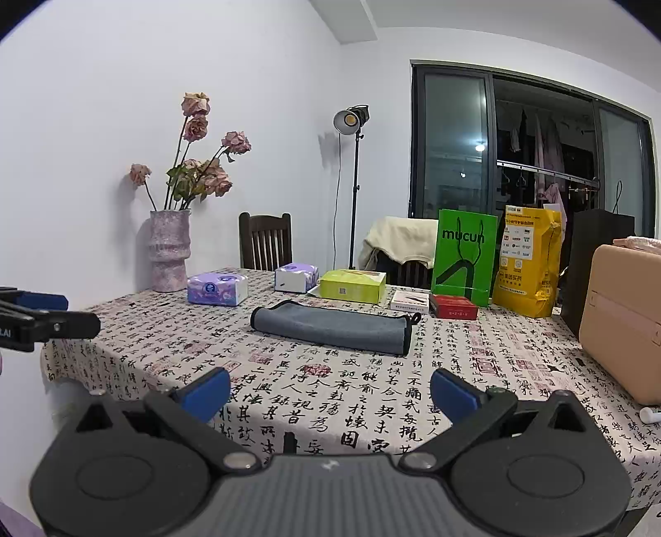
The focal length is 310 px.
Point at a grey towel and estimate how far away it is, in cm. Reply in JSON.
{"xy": [290, 319], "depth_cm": 55.2}
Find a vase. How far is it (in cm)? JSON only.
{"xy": [170, 230], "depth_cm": 76.1}
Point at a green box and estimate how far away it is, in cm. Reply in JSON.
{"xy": [467, 236], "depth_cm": 79.1}
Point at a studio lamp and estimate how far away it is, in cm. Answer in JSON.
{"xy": [350, 120], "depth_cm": 179.7}
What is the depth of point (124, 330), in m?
0.513
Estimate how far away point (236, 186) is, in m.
1.204
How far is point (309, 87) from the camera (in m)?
1.634
